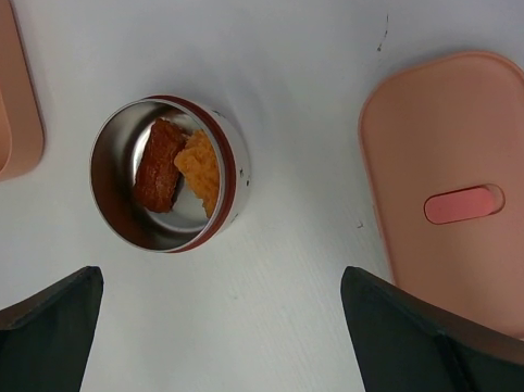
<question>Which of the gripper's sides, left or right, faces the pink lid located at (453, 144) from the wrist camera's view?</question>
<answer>Right.</answer>
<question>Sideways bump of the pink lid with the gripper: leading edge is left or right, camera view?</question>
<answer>Right.</answer>
